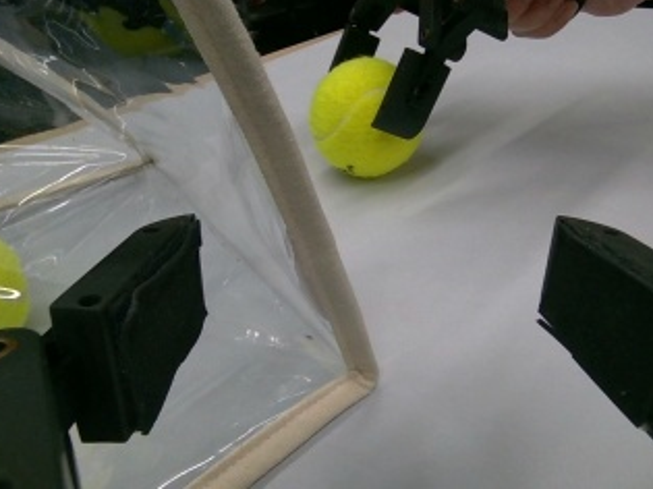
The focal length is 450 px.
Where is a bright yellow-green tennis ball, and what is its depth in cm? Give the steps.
Pixel: (365, 152)
Edges: (338, 64), (381, 174)
Apparent size = √((381 − 338)² + (174 − 64)²) = 118 px
Physical size ≈ 6.5 cm
Depth = focal length × physical size / apparent size = 450 × 6.5 / 118 = 24.8 cm
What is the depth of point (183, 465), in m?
0.15
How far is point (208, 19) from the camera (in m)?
0.09
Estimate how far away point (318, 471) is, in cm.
14.0
